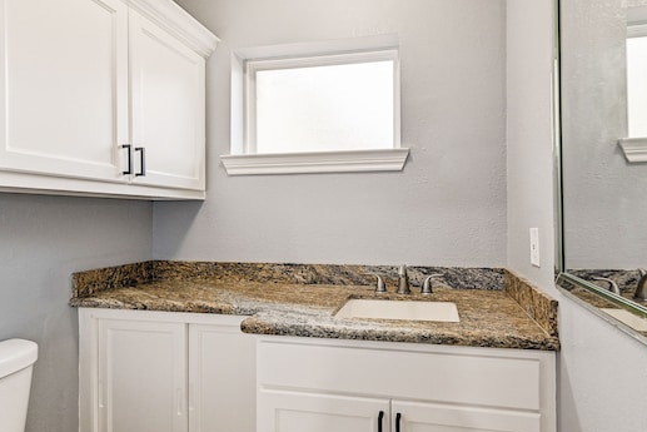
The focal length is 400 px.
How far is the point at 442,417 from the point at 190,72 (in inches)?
71.6

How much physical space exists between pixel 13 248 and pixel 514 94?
1965 millimetres

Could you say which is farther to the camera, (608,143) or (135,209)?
(135,209)

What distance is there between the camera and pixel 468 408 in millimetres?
1144

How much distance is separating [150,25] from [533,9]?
4.73 feet

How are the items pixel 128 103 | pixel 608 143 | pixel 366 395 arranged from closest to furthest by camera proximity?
pixel 608 143, pixel 366 395, pixel 128 103

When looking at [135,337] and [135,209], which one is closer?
[135,337]

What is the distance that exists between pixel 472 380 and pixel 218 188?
1.52m

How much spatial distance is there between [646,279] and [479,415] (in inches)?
28.8

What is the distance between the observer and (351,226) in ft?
6.36

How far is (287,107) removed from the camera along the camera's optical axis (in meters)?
2.15

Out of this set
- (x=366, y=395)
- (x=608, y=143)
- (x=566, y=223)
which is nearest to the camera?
(x=608, y=143)

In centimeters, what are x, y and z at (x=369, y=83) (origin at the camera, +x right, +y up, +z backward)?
(24, 67, -202)

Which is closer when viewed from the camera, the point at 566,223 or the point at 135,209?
the point at 566,223

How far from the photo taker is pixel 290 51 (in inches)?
81.9

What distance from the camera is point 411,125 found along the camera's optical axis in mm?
1876

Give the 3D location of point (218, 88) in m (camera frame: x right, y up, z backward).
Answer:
(-0.55, 0.66, -2.12)

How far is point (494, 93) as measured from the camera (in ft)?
5.82

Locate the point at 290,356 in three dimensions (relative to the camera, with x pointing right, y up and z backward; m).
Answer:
(-0.10, -0.45, -1.29)

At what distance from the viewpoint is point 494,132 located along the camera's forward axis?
69.9 inches

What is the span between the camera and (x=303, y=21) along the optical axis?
2008mm

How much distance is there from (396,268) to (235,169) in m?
0.95

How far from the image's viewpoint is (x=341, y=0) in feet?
6.42
